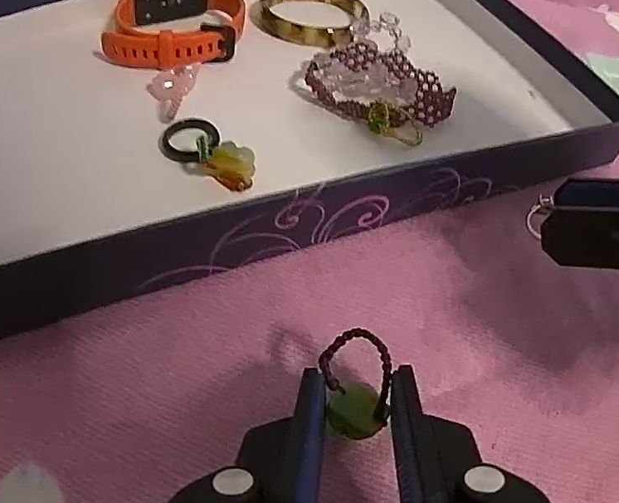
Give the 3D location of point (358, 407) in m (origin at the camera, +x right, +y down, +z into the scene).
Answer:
(0.012, 0.039, 0.124)

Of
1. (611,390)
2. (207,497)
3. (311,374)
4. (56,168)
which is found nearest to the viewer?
(207,497)

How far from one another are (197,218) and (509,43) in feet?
0.75

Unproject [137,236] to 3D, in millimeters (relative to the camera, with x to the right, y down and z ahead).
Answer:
(-45, -4, 128)

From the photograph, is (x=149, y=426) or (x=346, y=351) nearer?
(x=149, y=426)

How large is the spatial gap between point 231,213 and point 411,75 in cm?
12.5

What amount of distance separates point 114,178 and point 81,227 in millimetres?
24

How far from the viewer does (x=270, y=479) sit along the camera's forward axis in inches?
3.24

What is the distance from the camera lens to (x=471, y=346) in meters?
0.15

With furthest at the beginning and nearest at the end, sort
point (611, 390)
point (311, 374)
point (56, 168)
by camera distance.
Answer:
point (56, 168), point (611, 390), point (311, 374)

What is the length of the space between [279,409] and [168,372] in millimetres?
32

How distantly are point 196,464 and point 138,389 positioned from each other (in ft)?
0.09

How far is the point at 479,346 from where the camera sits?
0.15 metres

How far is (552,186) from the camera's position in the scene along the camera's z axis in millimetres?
206

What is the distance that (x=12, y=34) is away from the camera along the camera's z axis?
21.9cm

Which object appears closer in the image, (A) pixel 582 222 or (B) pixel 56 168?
(A) pixel 582 222

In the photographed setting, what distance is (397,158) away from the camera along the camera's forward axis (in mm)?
200

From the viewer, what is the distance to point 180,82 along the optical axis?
0.672 ft

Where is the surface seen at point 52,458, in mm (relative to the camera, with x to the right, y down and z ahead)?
(-69, 54, 114)

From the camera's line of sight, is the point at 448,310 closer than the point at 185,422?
No

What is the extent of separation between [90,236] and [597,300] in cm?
18.1

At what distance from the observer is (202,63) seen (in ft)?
0.73

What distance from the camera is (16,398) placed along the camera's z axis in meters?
0.12
